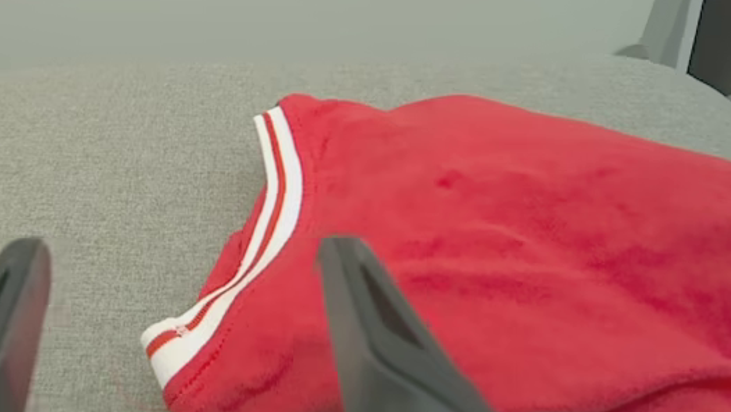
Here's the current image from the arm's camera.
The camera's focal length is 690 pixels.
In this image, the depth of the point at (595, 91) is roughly 0.438 m.
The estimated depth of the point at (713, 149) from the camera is 0.400 m.
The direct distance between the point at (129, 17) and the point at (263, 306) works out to 0.587 m.
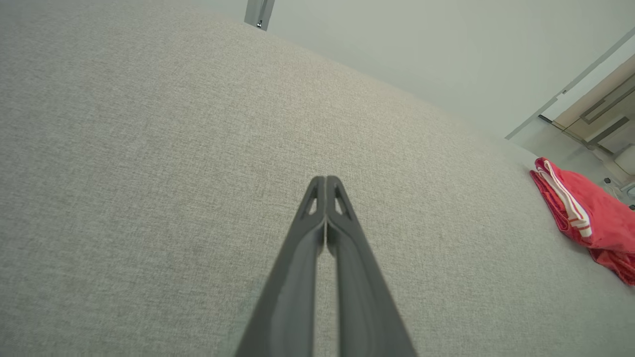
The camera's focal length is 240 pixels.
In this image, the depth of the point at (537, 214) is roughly 0.333 m.
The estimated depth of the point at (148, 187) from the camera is 0.155 m.
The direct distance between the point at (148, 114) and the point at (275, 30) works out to 0.580 m.
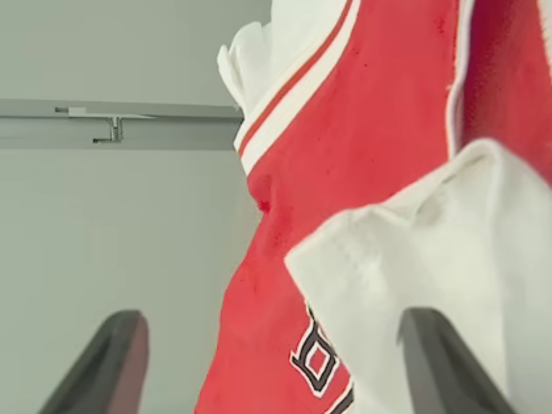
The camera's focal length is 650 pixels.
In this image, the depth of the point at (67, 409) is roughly 0.081 m.
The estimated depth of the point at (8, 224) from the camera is 0.856 m.
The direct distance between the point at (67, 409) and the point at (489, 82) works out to 0.120 m.
